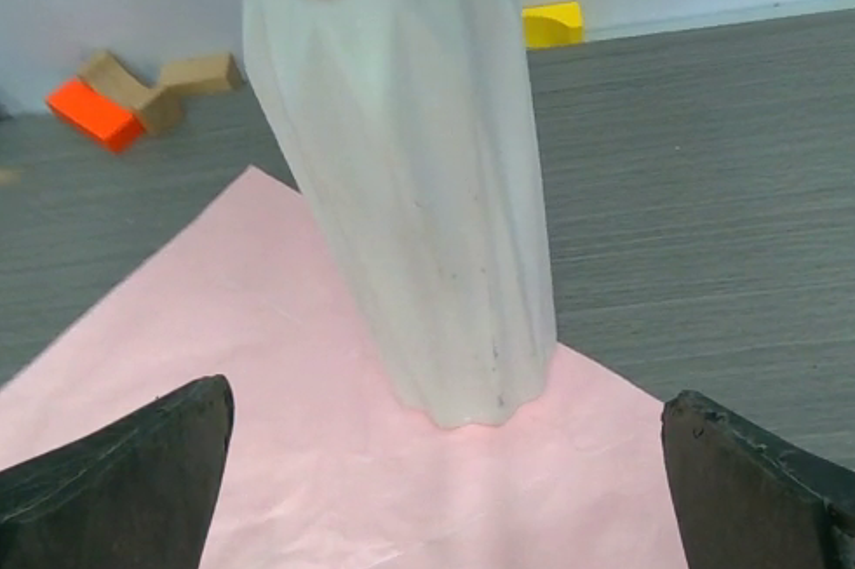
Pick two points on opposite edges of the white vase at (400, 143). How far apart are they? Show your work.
True size ≈ 7.3 cm
Edge pixels: (294, 179), (530, 100)
Size in pixels = √((530 − 294)² + (179 − 100)²) = 249 px
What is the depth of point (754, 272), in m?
0.366
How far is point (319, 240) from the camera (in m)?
0.416
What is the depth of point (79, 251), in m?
0.441
